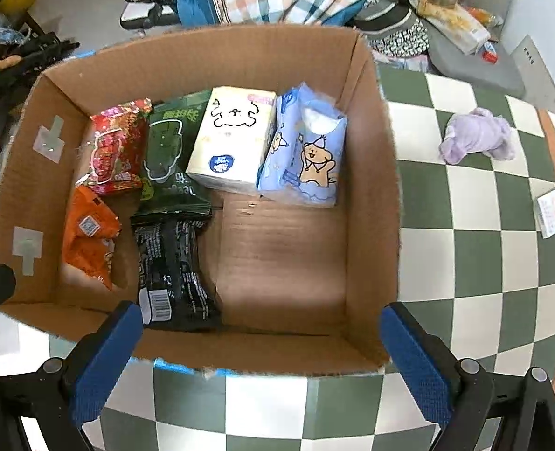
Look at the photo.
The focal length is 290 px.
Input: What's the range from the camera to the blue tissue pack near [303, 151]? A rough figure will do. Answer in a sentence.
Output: The blue tissue pack near [303, 151] sits about 24 centimetres away.
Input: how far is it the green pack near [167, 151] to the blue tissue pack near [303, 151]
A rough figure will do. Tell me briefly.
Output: Straight line: 12 centimetres.
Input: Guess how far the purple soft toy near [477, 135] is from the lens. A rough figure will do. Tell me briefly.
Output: Maybe 26 centimetres.
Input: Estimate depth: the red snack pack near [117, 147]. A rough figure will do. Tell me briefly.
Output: 25 centimetres.
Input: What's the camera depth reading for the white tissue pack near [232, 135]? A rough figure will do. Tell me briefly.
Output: About 24 centimetres.
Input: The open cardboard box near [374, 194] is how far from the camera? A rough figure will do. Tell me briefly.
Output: 20 centimetres or so.
